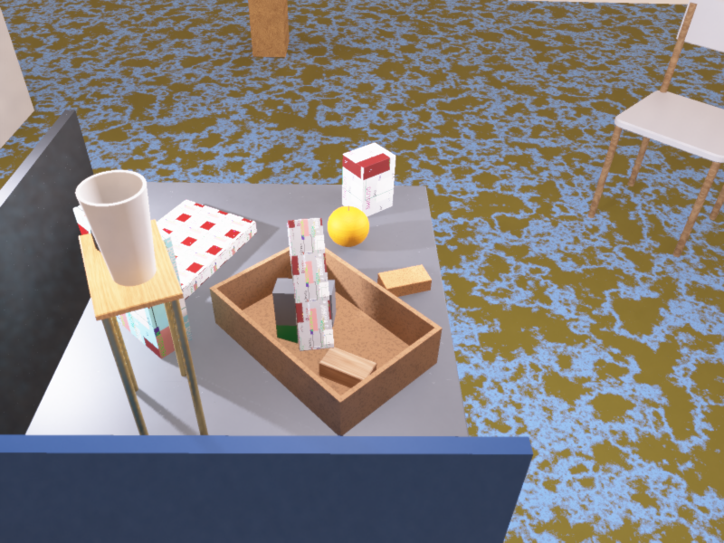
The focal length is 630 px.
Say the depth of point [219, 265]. Roughly 111.8 centimeters from the viewpoint.
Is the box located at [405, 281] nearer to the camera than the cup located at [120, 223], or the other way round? The cup is closer.
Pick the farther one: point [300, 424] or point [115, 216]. Point [300, 424], by depth.
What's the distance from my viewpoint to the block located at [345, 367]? I'd estimate 90.1 centimeters.
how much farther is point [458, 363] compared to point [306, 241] 115.0 centimeters, approximately.
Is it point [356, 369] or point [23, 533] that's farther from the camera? Point [356, 369], by depth.
